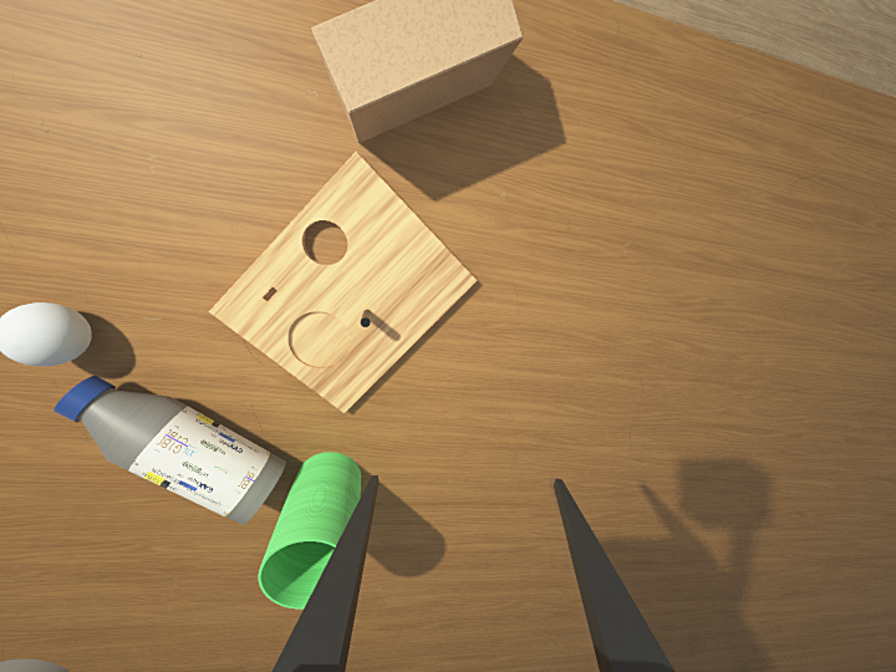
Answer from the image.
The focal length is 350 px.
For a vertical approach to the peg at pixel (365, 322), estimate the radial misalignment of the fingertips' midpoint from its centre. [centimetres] 5.2
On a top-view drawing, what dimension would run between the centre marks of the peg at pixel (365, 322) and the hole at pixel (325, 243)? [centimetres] 6.1
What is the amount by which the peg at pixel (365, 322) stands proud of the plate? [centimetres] 2.8
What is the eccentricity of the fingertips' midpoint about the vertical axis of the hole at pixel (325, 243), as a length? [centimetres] 10.9
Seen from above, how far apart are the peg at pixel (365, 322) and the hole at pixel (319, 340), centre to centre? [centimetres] 4.4
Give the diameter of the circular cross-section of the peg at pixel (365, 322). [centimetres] 0.7
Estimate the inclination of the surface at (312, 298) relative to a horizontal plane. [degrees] 0
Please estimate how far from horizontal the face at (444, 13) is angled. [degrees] 0
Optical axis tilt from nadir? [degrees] 19
